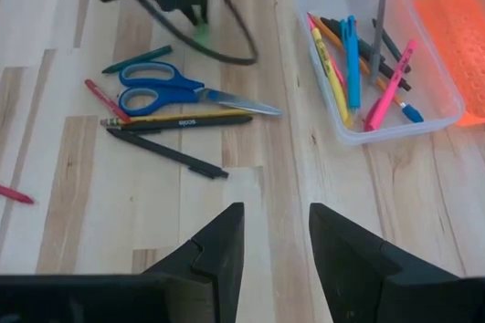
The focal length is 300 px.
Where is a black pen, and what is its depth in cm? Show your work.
Pixel: (205, 169)
Opposite edges: (107, 129), (226, 177)
Size in the image = √((226 - 107)² + (177 - 129)²) = 128 px
Actual size ≈ 14.3 cm
Depth = focal length × actual size / size in the image = 300 × 14.3 / 128 = 33.5 cm
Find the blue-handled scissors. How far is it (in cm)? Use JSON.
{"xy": [176, 89], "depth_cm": 34.4}
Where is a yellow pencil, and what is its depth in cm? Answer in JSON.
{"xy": [322, 50], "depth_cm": 35.2}
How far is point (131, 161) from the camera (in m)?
0.316
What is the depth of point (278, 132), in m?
0.330
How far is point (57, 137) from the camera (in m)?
0.326
